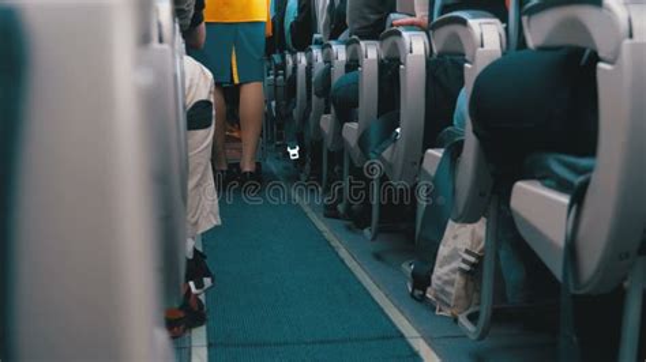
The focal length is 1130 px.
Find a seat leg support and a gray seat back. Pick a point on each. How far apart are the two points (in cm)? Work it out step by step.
Seat leg support: pixel (487, 281), depth ≈ 354.8 cm
Gray seat back: pixel (477, 55), depth ≈ 329.3 cm
Gap across the image ≈ 68.3 cm
Depth gap = 354.8 - 329.3 = 25.5 cm
Total distance = sqrt(gap across the image^2 + depth gap^2) = sqrt(68.3^2 + 25.5^2) = 72.9 cm
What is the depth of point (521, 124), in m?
3.002
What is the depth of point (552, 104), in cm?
295.5
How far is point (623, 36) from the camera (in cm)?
263.8
